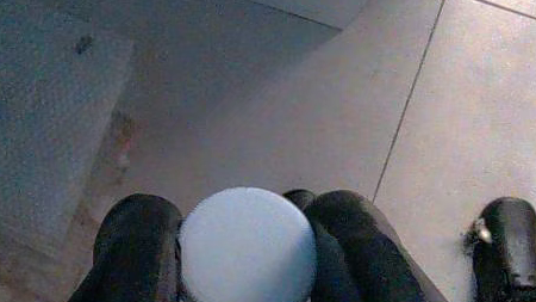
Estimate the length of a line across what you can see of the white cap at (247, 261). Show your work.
Actual size ≈ 2.4 cm
Edge pixels: (181, 261), (315, 261)
Size in pixels = 315 − 181 = 134 px
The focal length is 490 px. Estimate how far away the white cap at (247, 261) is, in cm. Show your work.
Depth = focal length × actual size ÷ size in pixels = 490 × 2.4 ÷ 134 = 8.8 cm
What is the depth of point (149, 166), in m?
0.62
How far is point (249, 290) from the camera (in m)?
0.08
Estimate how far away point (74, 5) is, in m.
0.61
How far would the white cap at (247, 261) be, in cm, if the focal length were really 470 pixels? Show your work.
Depth = focal length × actual size ÷ size in pixels = 470 × 2.4 ÷ 134 = 8.4 cm
